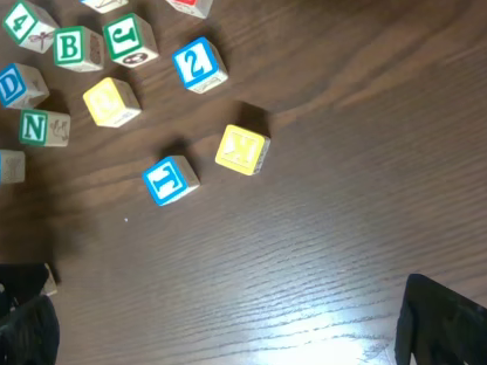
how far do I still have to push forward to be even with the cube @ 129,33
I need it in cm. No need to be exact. approximately 25 cm
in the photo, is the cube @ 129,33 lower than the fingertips no
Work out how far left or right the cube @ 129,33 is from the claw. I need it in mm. left 71 mm
